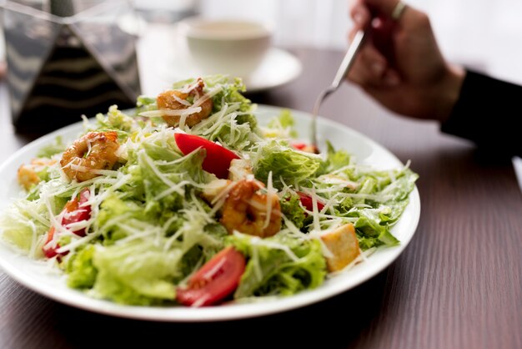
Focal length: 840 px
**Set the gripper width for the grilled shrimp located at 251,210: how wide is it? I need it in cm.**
3.8 centimeters.

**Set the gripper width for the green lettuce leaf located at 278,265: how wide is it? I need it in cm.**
4.6 centimeters.

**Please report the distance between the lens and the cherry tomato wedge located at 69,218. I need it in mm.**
530 millimeters.

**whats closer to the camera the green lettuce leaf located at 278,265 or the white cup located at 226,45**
The green lettuce leaf.

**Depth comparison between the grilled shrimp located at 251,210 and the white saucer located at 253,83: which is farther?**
The white saucer.

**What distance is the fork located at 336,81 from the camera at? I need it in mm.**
739 millimeters.

